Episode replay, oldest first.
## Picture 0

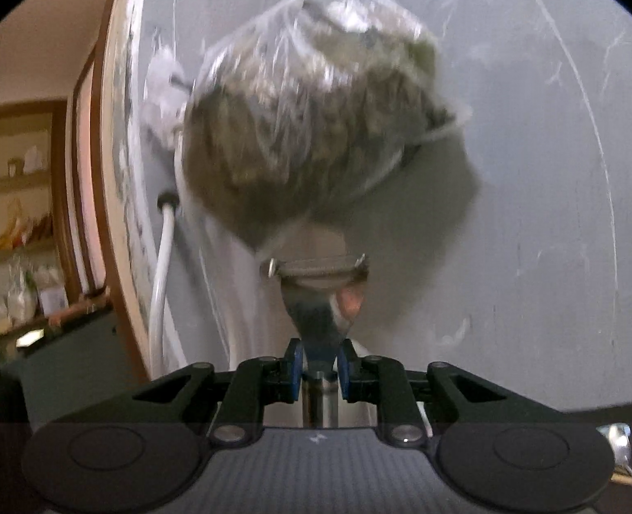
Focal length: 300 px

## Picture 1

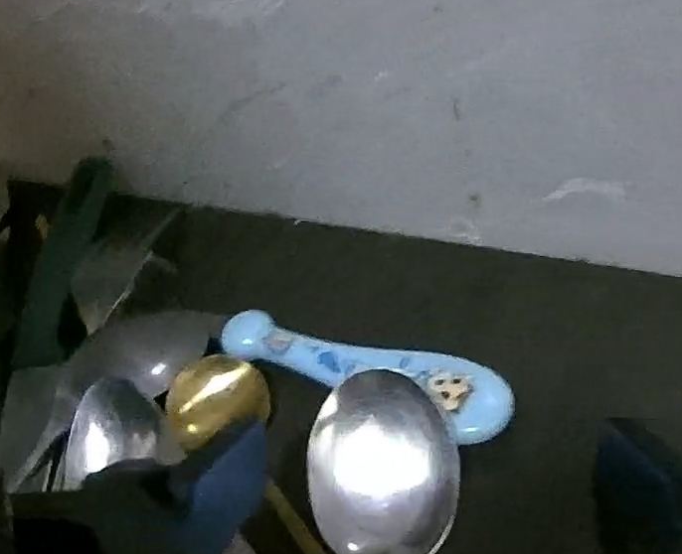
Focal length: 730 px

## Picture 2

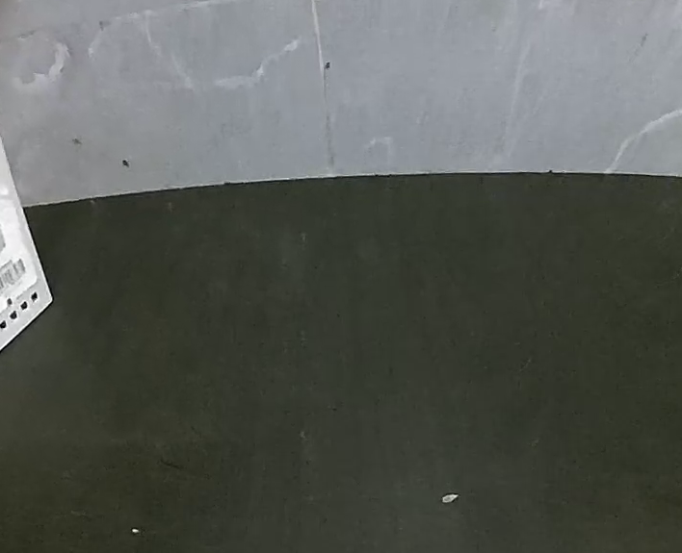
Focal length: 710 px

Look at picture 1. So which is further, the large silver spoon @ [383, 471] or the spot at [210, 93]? The spot at [210, 93]
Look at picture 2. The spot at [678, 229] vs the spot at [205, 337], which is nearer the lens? The spot at [205, 337]
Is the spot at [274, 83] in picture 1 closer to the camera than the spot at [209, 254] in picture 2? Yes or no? Yes
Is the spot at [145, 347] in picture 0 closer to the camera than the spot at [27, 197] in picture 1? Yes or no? No
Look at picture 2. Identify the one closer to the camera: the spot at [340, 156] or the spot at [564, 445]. The spot at [564, 445]
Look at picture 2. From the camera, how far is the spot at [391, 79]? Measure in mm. Approximately 486 mm
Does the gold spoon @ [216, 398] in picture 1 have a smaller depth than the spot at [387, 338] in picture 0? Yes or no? Yes
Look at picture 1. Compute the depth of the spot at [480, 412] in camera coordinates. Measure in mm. Approximately 171 mm
